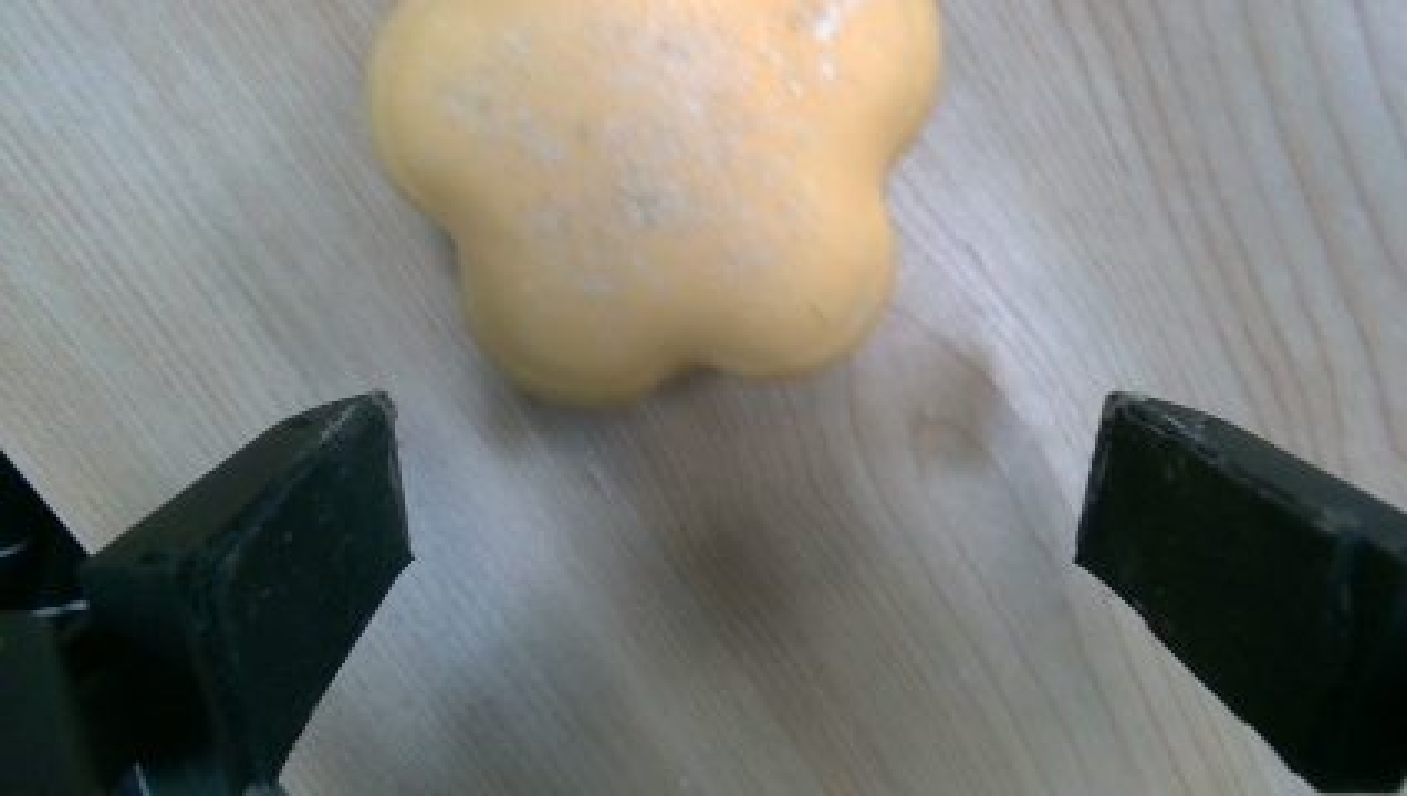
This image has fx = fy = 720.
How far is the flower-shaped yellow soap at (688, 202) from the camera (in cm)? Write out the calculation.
True span ≈ 5.3 cm
Edges: (409, 202), (884, 202)
Span in pixels = 884 − 409 = 475 px
Depth = focal length × true span / span in pixels = 720 × 5.3 / 475 = 8.0 cm
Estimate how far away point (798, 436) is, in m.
0.113
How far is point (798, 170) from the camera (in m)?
0.075
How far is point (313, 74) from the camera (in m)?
0.103
